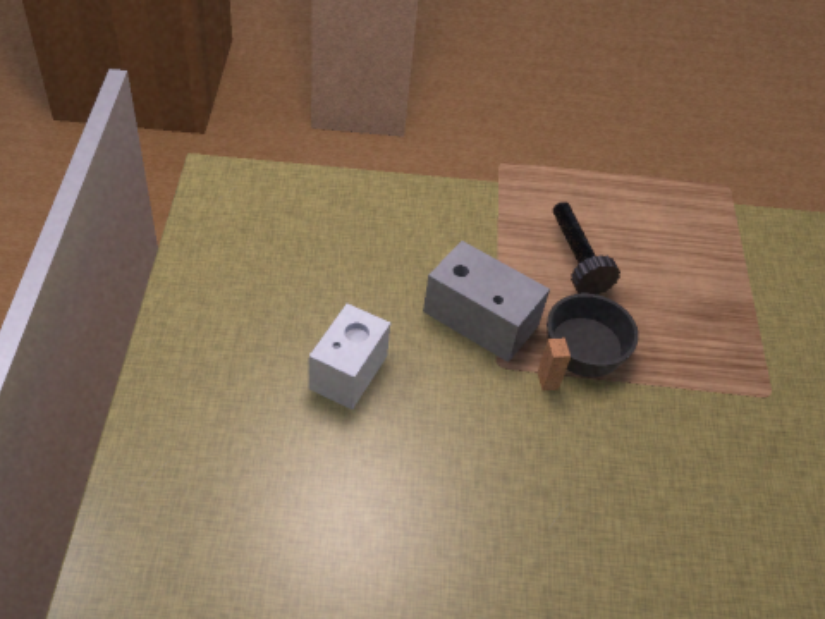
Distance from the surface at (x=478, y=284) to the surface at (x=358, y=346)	5 inches
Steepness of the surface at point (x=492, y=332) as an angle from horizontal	90 deg
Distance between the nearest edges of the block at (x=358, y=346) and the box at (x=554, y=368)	6 inches
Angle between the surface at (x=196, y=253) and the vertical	90 deg
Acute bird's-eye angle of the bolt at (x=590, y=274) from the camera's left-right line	75 deg
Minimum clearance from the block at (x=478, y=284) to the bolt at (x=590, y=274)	2 inches
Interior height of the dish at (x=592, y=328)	1 inch
